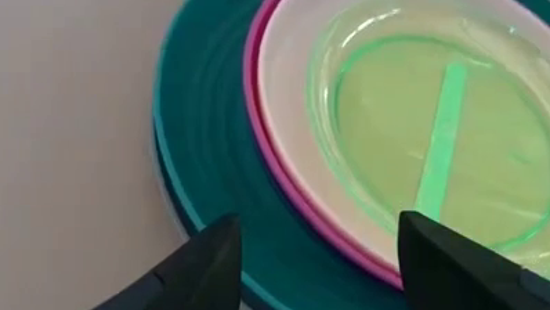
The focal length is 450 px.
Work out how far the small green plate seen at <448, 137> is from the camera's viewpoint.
21.4 centimeters

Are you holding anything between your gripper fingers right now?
I can't tell for certain, but nothing is clearly gripped, and the dark fingers are apart in front of the plates.

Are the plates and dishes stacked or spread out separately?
Stacked

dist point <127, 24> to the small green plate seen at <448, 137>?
18.5 centimeters

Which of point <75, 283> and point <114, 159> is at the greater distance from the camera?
point <114, 159>

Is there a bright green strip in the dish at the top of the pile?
Yes

